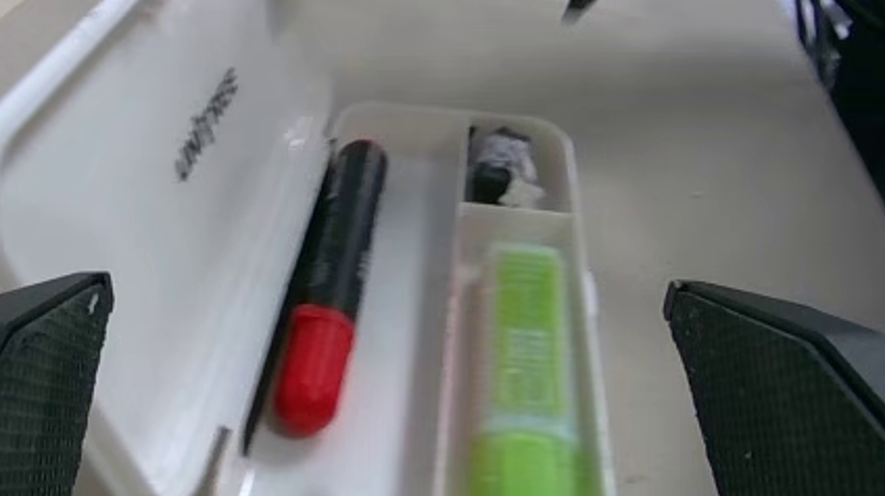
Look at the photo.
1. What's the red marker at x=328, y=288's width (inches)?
approx. 0.6 inches
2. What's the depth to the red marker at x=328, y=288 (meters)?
approx. 0.215 meters
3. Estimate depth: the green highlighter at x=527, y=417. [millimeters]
approx. 186 millimeters
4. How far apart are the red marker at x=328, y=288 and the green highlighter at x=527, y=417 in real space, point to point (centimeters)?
approx. 6.1 centimeters
